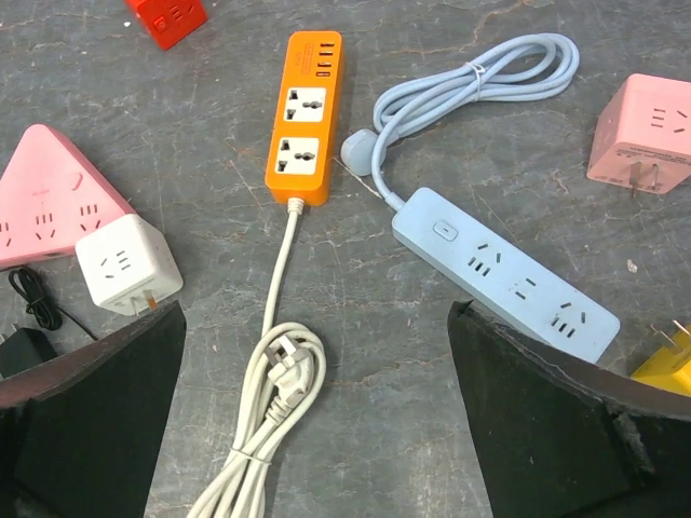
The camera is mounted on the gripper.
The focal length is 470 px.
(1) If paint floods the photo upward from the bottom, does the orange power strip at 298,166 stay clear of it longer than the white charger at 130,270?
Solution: yes
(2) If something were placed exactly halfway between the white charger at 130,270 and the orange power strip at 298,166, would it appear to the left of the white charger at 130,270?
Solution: no
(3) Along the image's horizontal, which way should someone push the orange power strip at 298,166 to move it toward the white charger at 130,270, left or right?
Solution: left
